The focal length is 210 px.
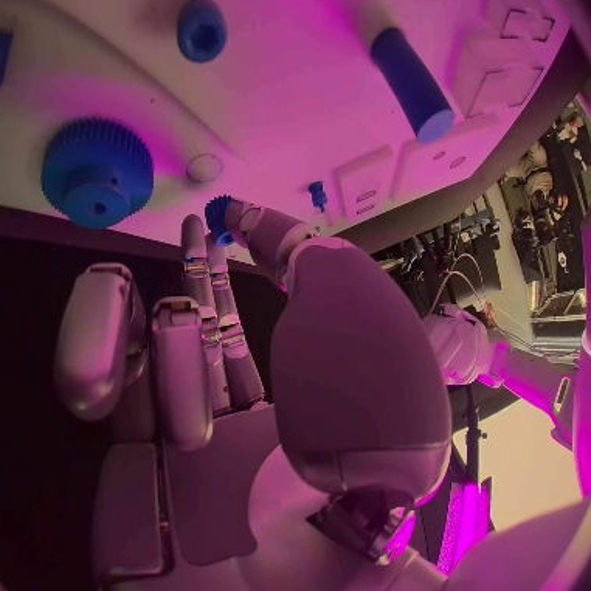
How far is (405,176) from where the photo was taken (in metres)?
0.196

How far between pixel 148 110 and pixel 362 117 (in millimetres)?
123

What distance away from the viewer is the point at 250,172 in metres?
0.136

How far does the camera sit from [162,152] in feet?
0.293

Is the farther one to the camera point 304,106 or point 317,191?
point 317,191

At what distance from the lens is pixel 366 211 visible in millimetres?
265

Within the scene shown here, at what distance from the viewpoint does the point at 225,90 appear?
7.3 centimetres

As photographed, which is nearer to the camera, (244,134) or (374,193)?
(244,134)

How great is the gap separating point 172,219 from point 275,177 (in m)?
0.090

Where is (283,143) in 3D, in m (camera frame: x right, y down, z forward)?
(-0.006, -0.077, 0.120)

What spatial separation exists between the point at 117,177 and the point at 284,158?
0.105 meters

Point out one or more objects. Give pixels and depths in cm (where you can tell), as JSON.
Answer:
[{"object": "small blue gear", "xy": [221, 211]}, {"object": "larger blue gear", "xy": [100, 171], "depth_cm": 6.1}]

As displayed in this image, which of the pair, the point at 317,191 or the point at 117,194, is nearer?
the point at 117,194

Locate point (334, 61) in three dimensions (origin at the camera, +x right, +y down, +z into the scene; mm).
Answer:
(21, -85, 73)

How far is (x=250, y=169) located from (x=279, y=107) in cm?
4.8

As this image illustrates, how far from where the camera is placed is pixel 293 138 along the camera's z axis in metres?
0.119

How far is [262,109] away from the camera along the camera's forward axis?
0.296ft

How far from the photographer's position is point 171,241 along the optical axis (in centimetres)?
18.3
